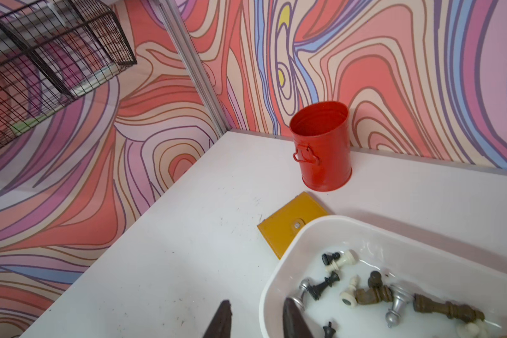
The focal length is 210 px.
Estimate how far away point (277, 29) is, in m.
0.421
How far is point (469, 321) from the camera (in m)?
0.210
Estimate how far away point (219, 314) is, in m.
0.083
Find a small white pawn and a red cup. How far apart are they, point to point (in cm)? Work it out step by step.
Small white pawn: at (347, 295), depth ≈ 26.1 cm
Red cup: at (318, 125), depth ≈ 40.2 cm
Offset in the image plane ≈ 23.5 cm
Depth offset = 40.2 - 26.1 = 14.1 cm
Straight-line distance = √(offset in the image plane² + depth offset²) = √(23.5² + 14.1²) = 27.4 cm
